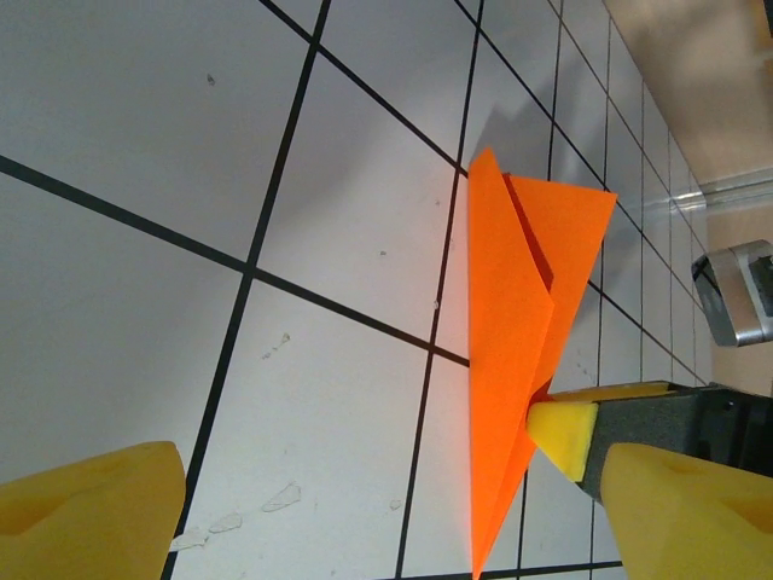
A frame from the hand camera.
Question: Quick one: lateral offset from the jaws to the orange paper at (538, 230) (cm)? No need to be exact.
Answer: The lateral move that lines the hand up with the orange paper at (538, 230) is 7cm to the right.

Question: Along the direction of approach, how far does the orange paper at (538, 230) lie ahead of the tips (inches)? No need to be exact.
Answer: Along where the gripper points, the separation between its tips and the orange paper at (538, 230) is 6in.

